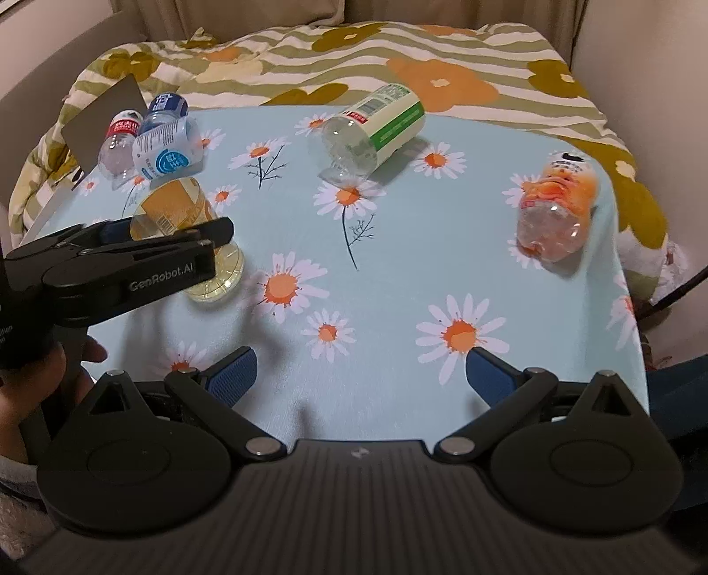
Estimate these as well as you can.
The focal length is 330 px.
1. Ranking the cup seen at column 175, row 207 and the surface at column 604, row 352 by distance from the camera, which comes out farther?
The cup seen at column 175, row 207, it's more distant.
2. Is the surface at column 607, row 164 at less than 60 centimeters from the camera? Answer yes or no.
yes
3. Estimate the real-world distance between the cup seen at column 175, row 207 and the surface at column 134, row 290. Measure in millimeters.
Close to 109 millimeters.
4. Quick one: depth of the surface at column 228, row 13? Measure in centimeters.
About 107.3 centimeters.
